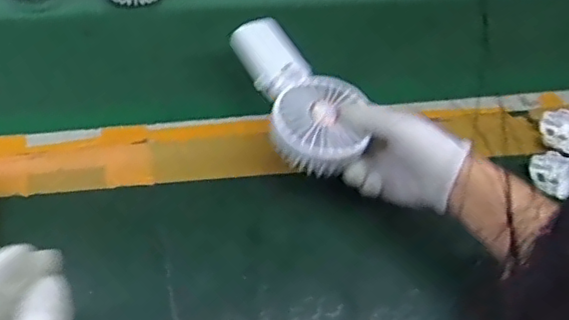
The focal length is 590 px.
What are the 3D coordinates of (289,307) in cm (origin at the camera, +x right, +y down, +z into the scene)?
(0.3, 12.7, 52.2)

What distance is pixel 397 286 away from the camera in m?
0.552

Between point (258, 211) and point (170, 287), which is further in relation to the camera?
point (258, 211)

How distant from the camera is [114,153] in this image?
562mm

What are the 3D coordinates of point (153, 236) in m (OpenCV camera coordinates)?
(-0.119, 0.070, 0.529)

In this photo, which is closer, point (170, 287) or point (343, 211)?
point (170, 287)

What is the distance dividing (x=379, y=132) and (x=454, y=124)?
0.166 meters

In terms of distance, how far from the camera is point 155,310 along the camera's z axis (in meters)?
0.493

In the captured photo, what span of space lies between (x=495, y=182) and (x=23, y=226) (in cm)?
39.9

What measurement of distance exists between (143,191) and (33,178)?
105 mm

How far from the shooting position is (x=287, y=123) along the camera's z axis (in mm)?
525

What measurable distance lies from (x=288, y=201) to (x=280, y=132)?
0.247 ft

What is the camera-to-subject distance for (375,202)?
563 millimetres

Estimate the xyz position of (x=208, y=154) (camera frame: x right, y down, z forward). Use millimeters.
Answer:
(-75, -5, 578)

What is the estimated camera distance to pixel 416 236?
565 mm

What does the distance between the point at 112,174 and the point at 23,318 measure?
25.5 cm

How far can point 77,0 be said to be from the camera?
669mm

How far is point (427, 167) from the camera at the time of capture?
1.723 feet

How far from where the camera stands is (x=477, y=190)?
517mm

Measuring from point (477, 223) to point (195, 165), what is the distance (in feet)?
0.831
